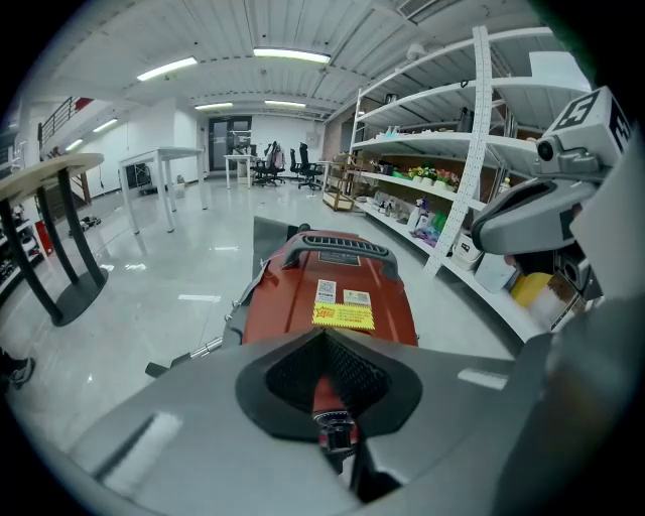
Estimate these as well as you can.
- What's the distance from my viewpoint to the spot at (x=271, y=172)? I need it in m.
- Roughly 3.669 m.
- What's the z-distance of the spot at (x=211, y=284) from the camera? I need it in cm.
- Somewhere near 68.1 cm.
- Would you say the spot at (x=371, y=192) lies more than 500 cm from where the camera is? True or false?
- False
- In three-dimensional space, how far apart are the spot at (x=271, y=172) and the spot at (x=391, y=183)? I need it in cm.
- Estimated: 307.6 cm.
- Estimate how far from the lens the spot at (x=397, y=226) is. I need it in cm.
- It's roughly 138.4 cm from the lens.
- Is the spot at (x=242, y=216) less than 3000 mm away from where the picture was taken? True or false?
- True
